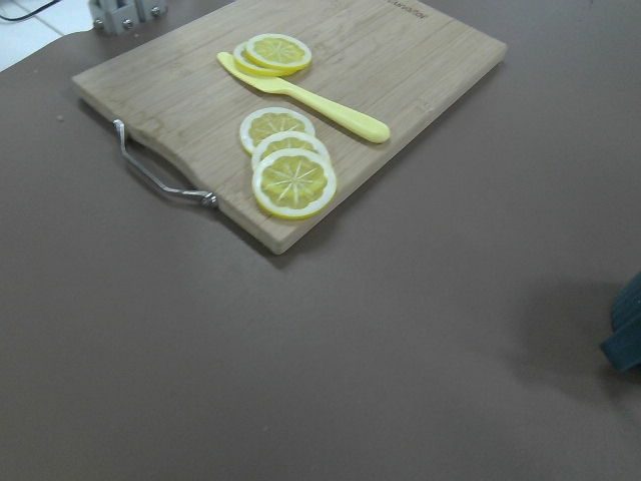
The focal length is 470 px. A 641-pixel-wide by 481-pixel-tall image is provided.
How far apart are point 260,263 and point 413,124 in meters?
0.174

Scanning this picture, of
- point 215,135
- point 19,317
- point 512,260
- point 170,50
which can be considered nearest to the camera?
point 19,317

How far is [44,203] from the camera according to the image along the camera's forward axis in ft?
1.077

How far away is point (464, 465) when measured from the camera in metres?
0.249

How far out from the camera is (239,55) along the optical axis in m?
0.402

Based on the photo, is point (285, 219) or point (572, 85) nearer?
point (285, 219)

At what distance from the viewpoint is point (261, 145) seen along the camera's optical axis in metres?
0.342

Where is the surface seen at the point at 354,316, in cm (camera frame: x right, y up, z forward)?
(2.1, -4.6, 29.6)

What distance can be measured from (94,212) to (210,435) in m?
0.178

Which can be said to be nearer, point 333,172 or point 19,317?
point 19,317

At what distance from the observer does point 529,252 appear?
1.102 feet

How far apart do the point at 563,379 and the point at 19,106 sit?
0.452m

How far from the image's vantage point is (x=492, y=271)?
1.062ft

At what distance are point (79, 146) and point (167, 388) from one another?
0.212 meters

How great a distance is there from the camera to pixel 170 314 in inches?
11.31

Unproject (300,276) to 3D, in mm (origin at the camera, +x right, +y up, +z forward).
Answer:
(-13, -22, 310)

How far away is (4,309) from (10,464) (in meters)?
0.093

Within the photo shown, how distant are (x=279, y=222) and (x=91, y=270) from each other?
0.410 ft

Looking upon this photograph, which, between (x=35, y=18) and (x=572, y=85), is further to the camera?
(x=35, y=18)

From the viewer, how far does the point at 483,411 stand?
10.52 inches

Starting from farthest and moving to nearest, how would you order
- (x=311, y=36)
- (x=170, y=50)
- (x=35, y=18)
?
(x=35, y=18) → (x=311, y=36) → (x=170, y=50)

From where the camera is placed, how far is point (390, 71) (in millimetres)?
421

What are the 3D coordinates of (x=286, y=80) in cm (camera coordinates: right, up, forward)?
(-2.9, 14.0, 40.0)
